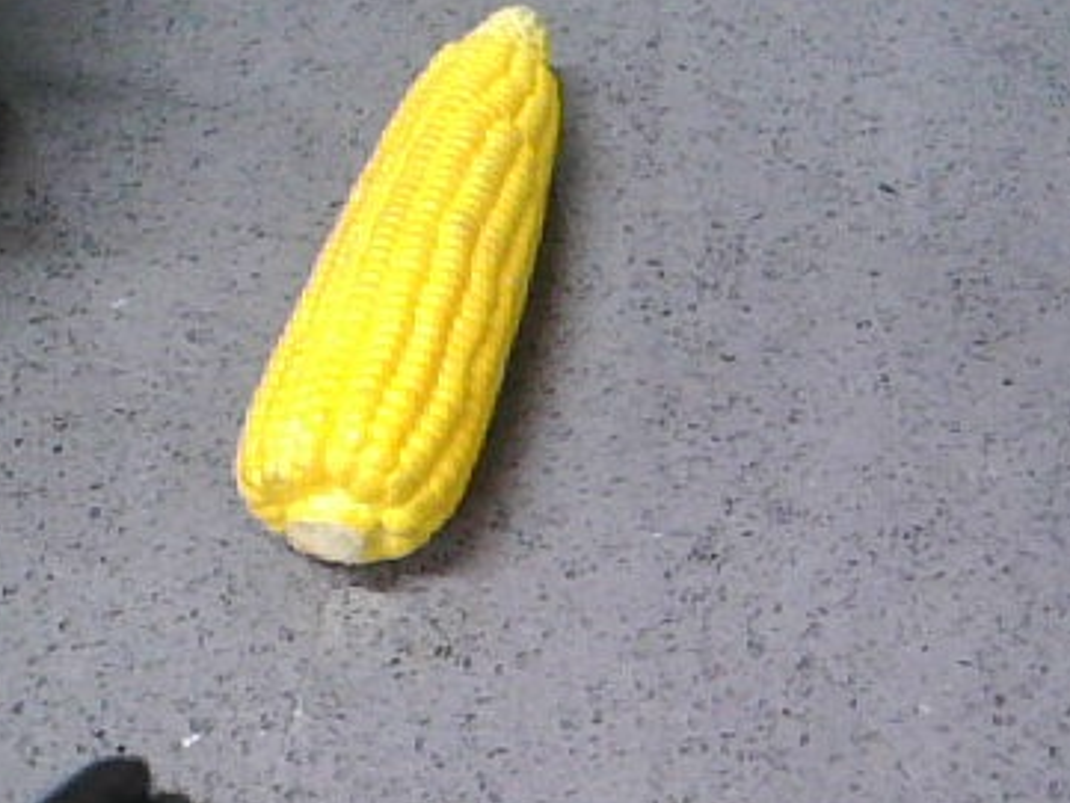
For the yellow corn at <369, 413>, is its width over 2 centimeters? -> yep
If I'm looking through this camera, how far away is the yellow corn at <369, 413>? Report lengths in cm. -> 30.9 centimeters
